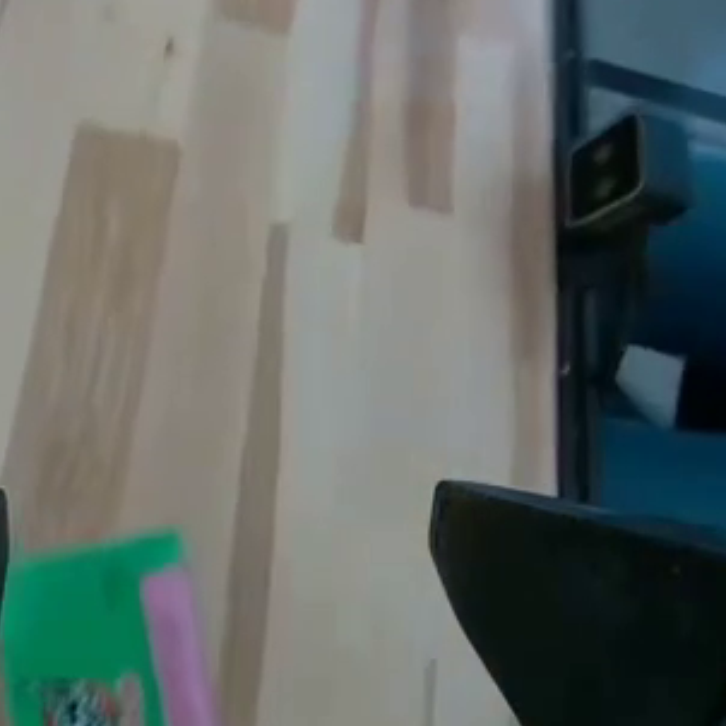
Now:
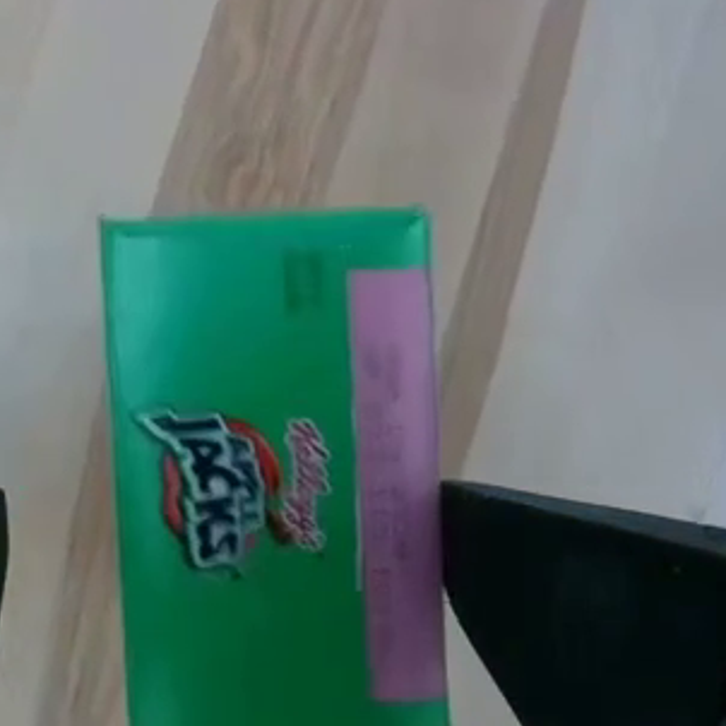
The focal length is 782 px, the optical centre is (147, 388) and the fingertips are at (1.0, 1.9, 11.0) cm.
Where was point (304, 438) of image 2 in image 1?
[129, 688]
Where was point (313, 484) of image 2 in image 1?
[139, 713]
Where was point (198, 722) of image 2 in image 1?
out of view
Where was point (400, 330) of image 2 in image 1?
[175, 607]
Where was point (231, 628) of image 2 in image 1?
out of view
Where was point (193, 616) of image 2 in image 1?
out of view
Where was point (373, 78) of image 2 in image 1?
[149, 392]
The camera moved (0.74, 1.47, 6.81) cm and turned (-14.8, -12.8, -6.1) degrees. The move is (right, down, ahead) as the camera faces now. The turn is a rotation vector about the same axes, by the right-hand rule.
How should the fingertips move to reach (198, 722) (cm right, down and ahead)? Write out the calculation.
Match in image 1: out of view, so can't triangulate
Depth by eye ≈ 9.7 cm
Right of the camera = (x - centre x) * depth / focal length = (198 - 147) * 9.7 / 782 = 0.6 cm
Down from the camera = (y - centre y) * depth / focal length = (722 - 388) * 9.7 / 782 = 4.1 cm
Offset = (right, down, depth) - fingertips = (0.6, 4.1, 9.7) - (1.0, 1.9, 11.0) = (-0.4, 2.2, -1.3) cm
Would the fingertips close on that exact spot? maybe
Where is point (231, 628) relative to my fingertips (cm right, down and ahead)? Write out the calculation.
Match in image 1: out of view, so can't triangulate
Depth by eye ≈ 9.6 cm
Right of the camera = (x - centre x) * depth / focal length = (231 - 147) * 9.6 / 782 = 1.0 cm
Down from the camera = (y - centre y) * depth / focal length = (628 - 388) * 9.6 / 782 = 2.9 cm
Offset = (right, down, depth) - fingertips = (1.0, 2.9, 9.6) - (1.0, 1.9, 11.0) = (0.0, 1.0, -1.4) cm
Would the fingertips close on that exact spot? yes
